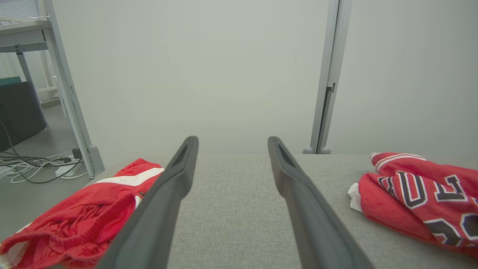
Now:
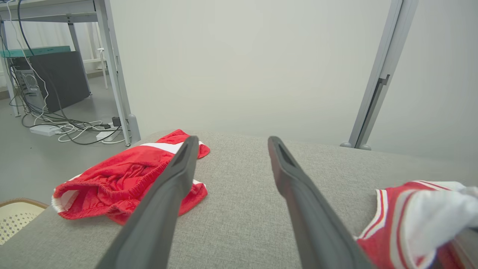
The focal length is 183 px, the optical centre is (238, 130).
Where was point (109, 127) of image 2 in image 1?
[69, 160]
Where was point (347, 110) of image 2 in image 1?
[304, 118]
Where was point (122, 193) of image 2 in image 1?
[74, 239]
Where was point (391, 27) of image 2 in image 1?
[330, 42]
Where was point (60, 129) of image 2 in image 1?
[13, 169]
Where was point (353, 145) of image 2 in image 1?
[314, 149]
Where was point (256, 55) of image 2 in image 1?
[214, 75]
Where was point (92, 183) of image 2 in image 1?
[41, 233]
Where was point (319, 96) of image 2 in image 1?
[278, 108]
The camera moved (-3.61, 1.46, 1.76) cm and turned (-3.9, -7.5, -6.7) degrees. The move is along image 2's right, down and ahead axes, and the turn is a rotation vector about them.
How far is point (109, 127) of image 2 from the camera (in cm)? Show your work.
Match in image 1: (69, 160)
Lens distortion: too large to triangulate
Estimated depth ≈ 123.0 cm
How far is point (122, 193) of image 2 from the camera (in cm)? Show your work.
Match in image 1: (74, 239)
Lens distortion: too large to triangulate
Estimated depth ≈ 21.6 cm
